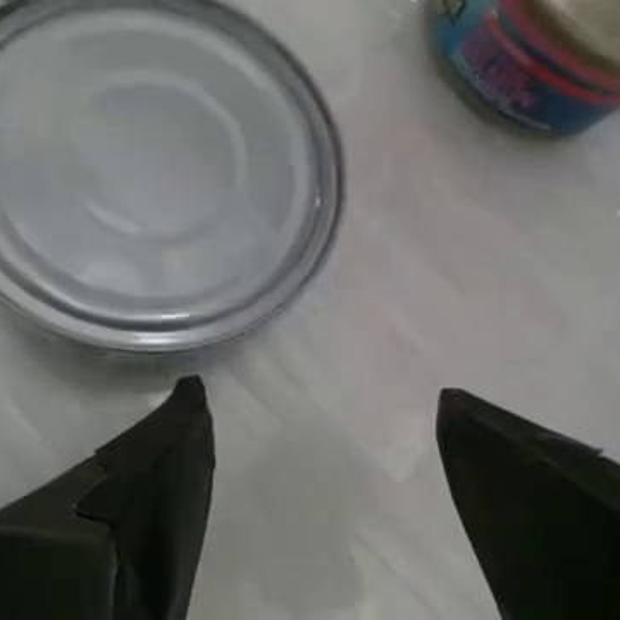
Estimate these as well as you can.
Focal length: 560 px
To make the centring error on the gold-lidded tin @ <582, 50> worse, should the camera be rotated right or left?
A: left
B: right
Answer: A
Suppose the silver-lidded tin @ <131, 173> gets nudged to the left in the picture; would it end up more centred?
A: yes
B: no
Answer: B
